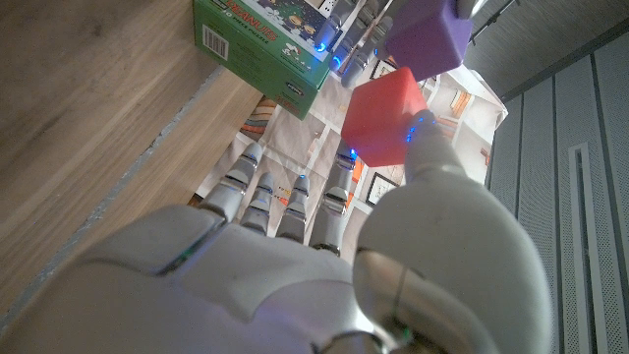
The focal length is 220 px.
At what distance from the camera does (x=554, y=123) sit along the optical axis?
1.503 meters

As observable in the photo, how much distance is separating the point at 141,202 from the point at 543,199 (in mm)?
1950

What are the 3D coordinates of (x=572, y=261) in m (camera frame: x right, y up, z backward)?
(1.306, -0.362, -1.132)

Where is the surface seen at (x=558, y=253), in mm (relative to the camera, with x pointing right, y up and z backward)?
(1299, -341, -1189)

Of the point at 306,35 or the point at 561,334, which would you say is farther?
the point at 561,334

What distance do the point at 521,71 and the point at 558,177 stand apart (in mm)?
844

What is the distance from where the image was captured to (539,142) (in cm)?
153.2

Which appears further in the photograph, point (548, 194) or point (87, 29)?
point (548, 194)

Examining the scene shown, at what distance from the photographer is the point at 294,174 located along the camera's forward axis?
0.612 m

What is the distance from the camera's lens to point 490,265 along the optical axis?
46 mm

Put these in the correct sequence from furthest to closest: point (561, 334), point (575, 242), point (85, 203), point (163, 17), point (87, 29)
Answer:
1. point (575, 242)
2. point (561, 334)
3. point (85, 203)
4. point (163, 17)
5. point (87, 29)

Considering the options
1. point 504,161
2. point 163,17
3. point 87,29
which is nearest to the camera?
point 87,29

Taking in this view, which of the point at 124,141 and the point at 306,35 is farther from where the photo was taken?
the point at 306,35

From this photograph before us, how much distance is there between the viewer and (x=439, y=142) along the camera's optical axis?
93 mm

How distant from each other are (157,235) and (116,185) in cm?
27.8

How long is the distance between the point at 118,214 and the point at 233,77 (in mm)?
269

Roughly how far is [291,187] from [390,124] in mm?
499

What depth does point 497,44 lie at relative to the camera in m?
1.600

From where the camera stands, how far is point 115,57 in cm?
18.3

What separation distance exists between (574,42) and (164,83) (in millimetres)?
2357

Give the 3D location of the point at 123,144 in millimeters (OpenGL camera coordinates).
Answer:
(-210, 41, -237)

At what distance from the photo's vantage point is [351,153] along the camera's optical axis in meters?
0.154

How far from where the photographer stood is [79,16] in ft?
0.481
